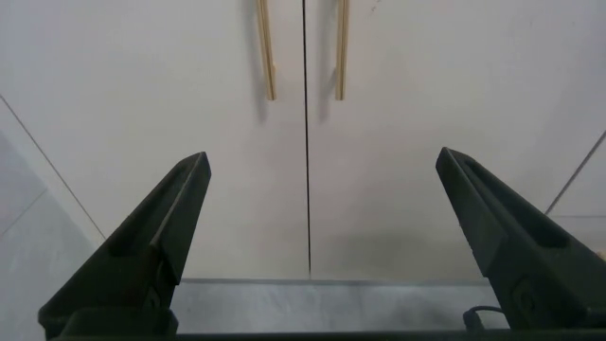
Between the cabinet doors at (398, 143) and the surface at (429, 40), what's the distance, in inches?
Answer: 5.7 inches.
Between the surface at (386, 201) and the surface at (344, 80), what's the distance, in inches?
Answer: 9.8 inches.
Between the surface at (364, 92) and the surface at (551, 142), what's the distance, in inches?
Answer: 11.2 inches.
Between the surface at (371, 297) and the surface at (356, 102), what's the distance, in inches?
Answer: 22.9 inches.
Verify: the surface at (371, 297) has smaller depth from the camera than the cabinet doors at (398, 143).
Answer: No.
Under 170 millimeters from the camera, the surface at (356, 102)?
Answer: No.
